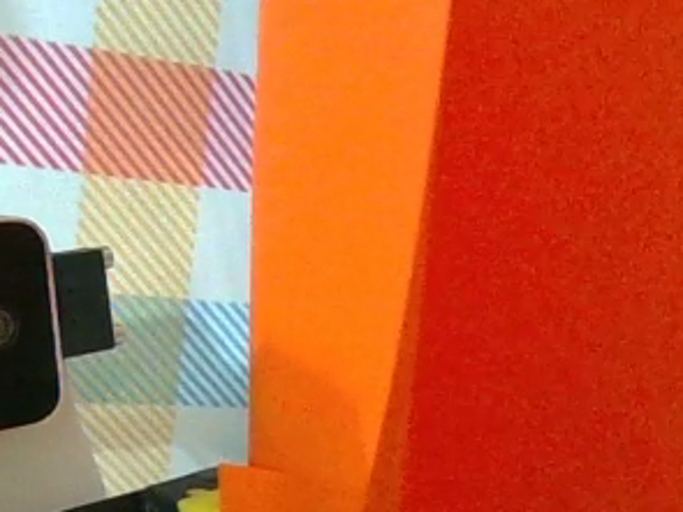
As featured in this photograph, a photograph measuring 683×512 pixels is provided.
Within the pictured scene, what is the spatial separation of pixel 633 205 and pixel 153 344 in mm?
624

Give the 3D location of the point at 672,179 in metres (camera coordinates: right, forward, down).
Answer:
(0.042, 0.116, -0.010)

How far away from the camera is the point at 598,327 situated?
4.47 inches

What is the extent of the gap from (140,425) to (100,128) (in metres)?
0.230

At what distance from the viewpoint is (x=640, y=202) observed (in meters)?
0.116

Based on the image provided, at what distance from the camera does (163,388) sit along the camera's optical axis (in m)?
0.715

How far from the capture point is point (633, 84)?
0.382ft

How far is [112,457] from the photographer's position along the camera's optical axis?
2.329ft

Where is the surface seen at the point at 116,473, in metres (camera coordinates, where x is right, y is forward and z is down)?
(-0.178, 0.714, 0.173)

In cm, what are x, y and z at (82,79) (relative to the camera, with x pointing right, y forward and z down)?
(-18.3, 65.6, -12.3)

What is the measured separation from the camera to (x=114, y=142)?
671 millimetres

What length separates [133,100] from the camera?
67.1cm

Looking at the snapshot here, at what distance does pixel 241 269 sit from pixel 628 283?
617 mm

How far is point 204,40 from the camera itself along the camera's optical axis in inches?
26.83

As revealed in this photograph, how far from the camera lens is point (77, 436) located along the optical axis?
19.1 cm
